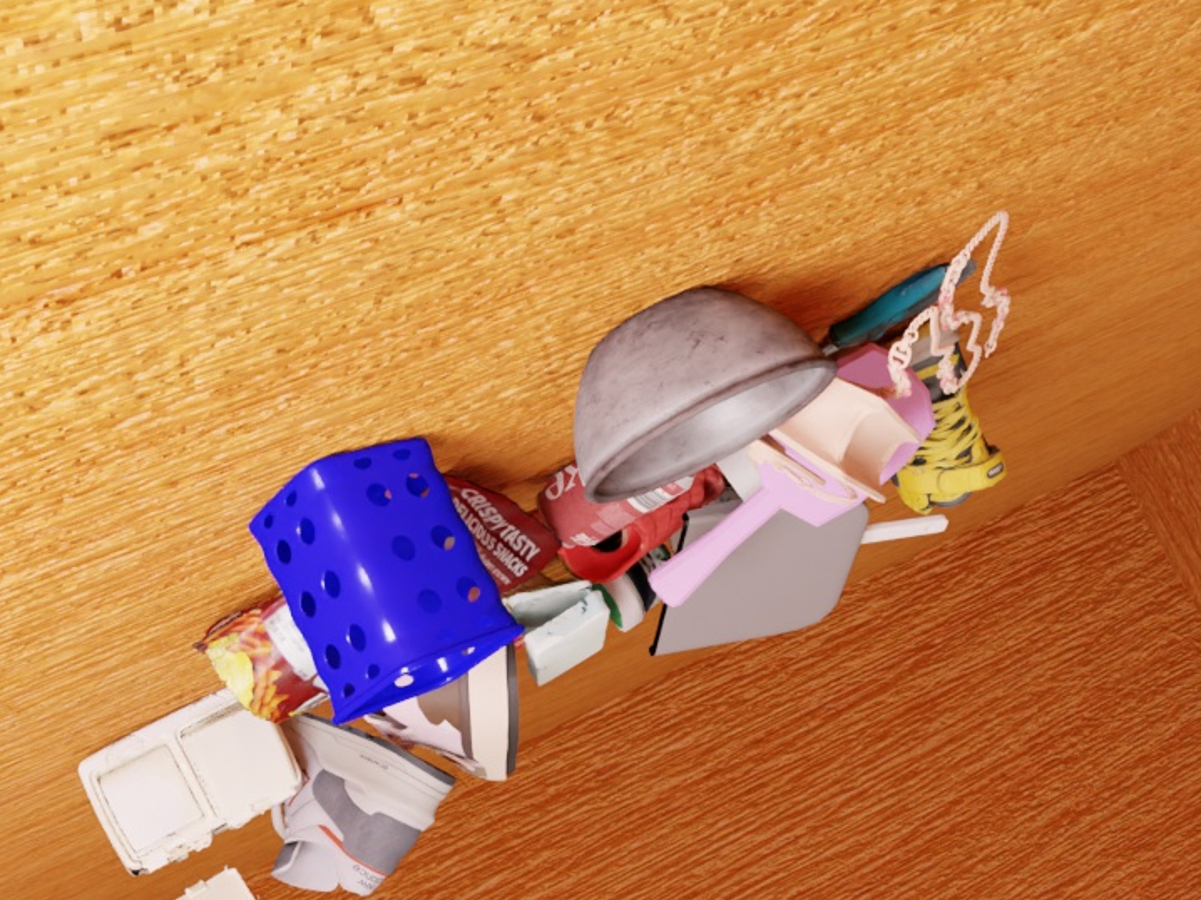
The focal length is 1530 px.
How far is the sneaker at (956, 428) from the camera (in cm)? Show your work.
Edge pixels: (920, 332), (1004, 478)
Actual size parallel to the image plane ≈ 12.7 cm
Apparent size = √((1004 - 920)² + (478 - 332)²) = 168 px
Distance = focal length · actual size / apparent size = 1530 · 12.7 / 168 = 115.7 cm
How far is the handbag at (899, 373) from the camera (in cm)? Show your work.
Edge pixels: (1008, 214), (830, 477)
Actual size parallel to the image plane ≈ 19.3 cm
Apparent size = √((1008 - 830)² + (477 - 214)²) = 318 px
Distance = focal length · actual size / apparent size = 1530 · 19.3 / 318 = 92.9 cm
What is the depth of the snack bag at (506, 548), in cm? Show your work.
Edge pixels: (229, 690), (521, 508)
Actual size parallel to the image plane ≈ 21.1 cm
Apparent size = √((521 - 229)² + (690 - 508)²) = 344 px
Distance = focal length · actual size / apparent size = 1530 · 21.1 / 344 = 93.8 cm
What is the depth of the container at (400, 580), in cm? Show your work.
Edge pixels: (328, 456), (431, 691)
Actual size parallel to the image plane ≈ 13.0 cm
Apparent size = √((431 - 328)² + (691 - 456)²) = 257 px
Distance = focal length · actual size / apparent size = 1530 · 13.0 / 257 = 77.4 cm
